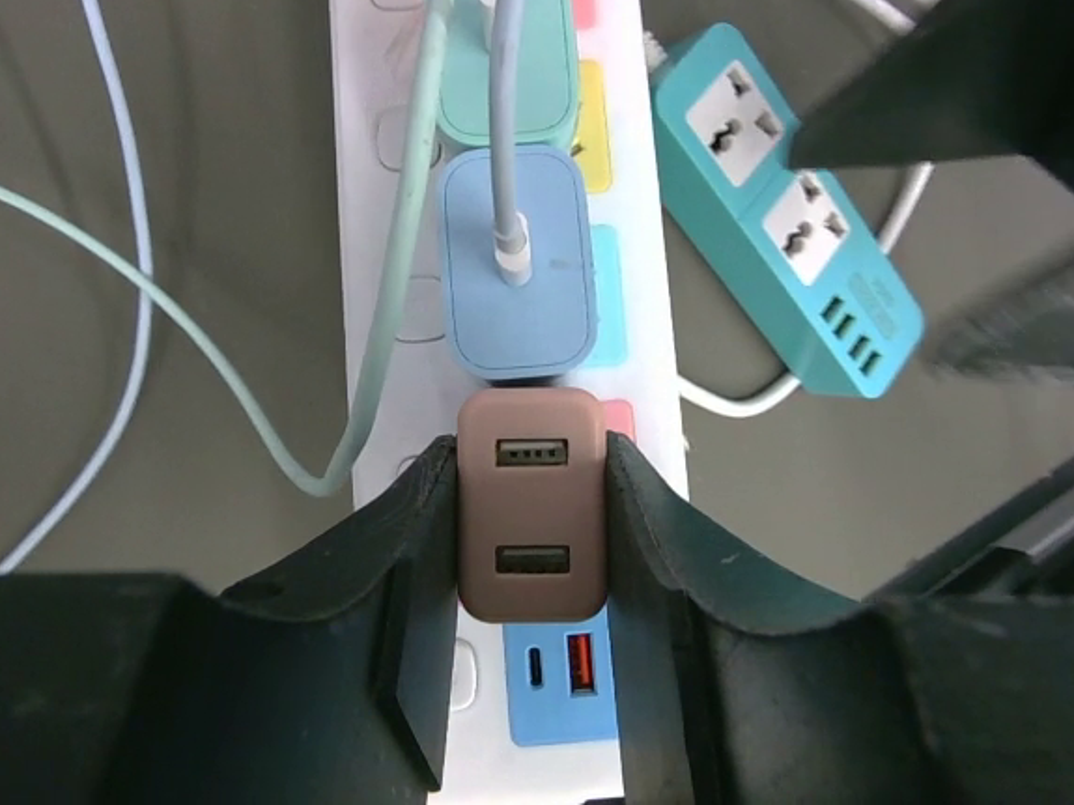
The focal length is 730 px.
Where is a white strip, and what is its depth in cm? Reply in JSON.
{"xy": [348, 254], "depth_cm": 16.5}
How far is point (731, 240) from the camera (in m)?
0.274
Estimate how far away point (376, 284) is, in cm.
16.5
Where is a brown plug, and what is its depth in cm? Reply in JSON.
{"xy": [531, 507], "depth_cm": 12.5}
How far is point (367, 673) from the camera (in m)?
0.072
